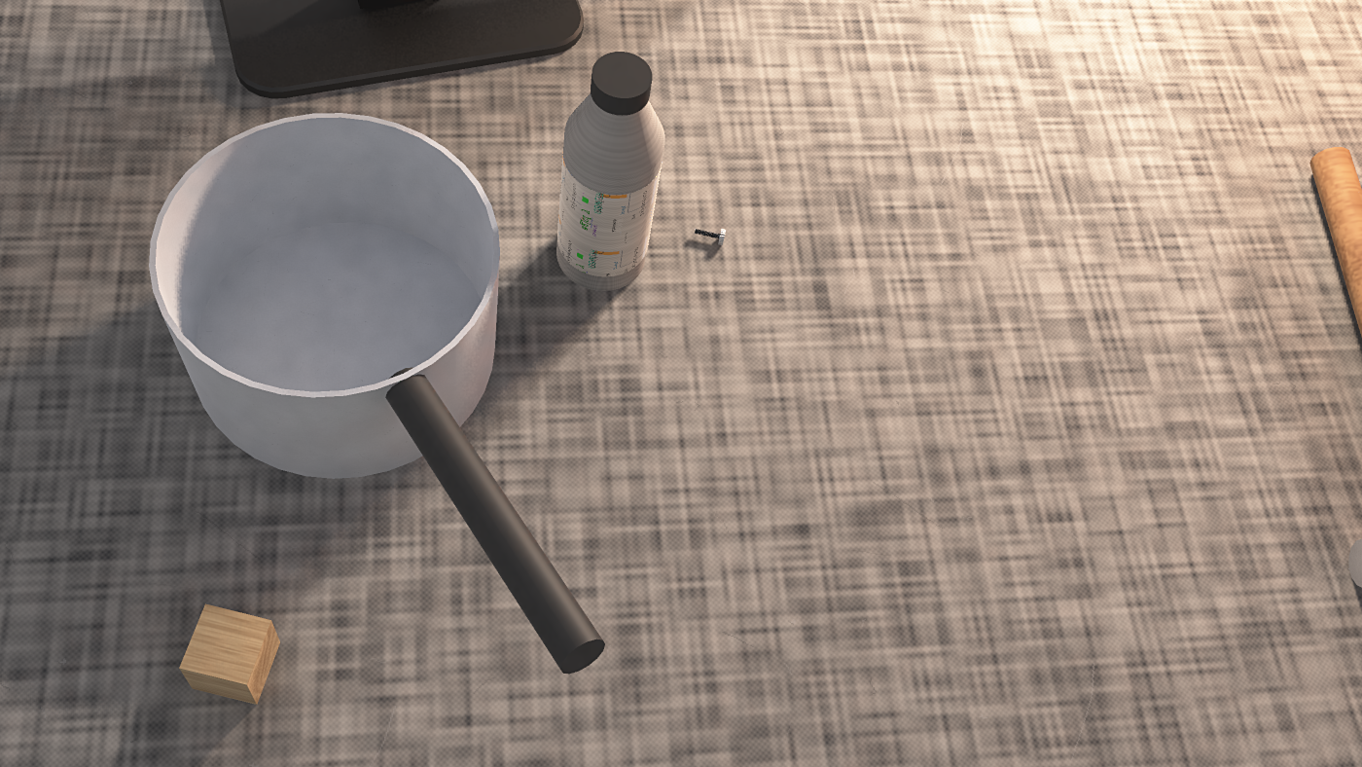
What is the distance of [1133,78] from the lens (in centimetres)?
95.1

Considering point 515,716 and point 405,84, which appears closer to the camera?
point 515,716

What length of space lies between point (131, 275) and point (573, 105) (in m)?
0.28

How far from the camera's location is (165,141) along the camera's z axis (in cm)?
83.6

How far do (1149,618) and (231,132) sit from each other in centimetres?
59.6

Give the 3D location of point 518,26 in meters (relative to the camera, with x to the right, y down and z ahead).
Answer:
(-0.104, -0.227, 0.897)

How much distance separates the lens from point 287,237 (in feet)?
2.65

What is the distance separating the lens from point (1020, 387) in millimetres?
821

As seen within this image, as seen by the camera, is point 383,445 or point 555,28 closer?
point 383,445

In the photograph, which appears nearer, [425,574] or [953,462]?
[425,574]

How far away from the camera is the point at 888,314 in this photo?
0.83m

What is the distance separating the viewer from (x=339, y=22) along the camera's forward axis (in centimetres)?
88.2

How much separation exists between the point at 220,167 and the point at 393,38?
7.54 inches

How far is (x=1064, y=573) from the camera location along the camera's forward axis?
30.19 inches

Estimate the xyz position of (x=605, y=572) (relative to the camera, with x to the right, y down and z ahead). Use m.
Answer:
(-0.039, 0.099, 0.736)

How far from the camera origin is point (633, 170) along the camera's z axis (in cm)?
72.6

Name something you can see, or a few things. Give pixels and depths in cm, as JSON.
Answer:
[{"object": "pot", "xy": [349, 305], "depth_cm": 79.2}]

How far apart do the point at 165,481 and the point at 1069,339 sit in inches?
20.35
